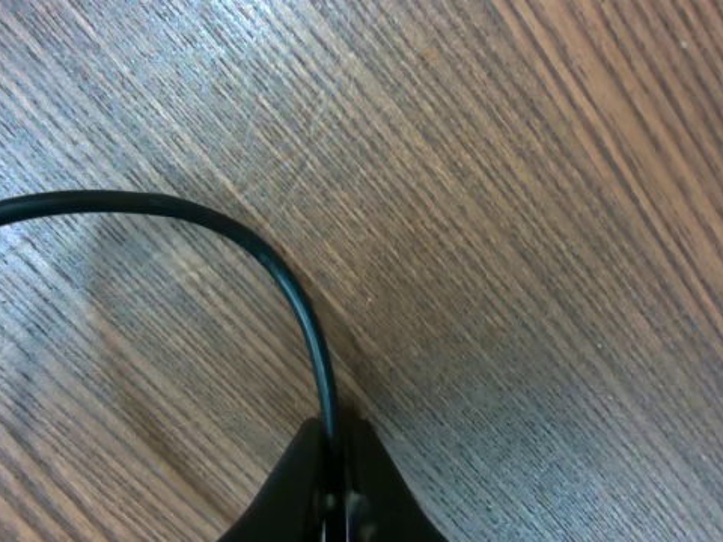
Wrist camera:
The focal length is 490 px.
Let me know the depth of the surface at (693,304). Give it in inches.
3.9 inches

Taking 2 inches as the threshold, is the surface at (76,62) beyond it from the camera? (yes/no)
yes

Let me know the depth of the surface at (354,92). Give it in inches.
3.5 inches

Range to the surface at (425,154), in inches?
3.6 inches

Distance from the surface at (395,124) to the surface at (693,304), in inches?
2.7 inches

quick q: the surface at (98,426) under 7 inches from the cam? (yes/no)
yes

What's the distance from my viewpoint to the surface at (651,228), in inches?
3.8 inches

